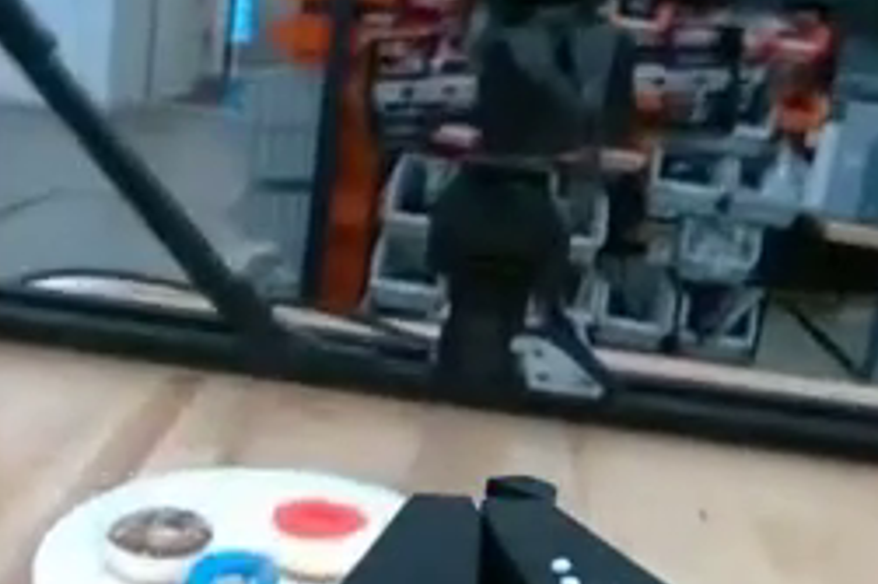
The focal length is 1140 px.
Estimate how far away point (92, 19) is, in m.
4.877
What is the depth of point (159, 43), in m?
4.885
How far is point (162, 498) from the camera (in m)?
0.514
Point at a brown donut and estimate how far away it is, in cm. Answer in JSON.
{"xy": [159, 533], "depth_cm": 48.9}
